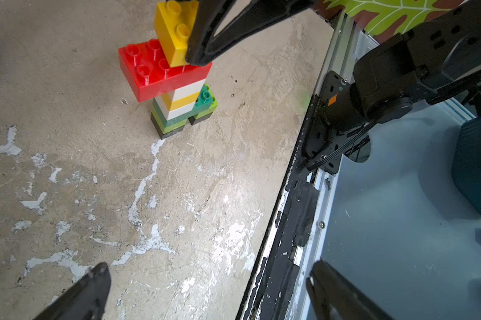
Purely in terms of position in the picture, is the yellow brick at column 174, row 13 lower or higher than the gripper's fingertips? Higher
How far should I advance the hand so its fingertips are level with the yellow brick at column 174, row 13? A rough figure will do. Approximately 9cm
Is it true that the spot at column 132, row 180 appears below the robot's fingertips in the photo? No
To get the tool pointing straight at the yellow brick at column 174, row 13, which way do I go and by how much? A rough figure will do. Left by 2cm, up by 10cm
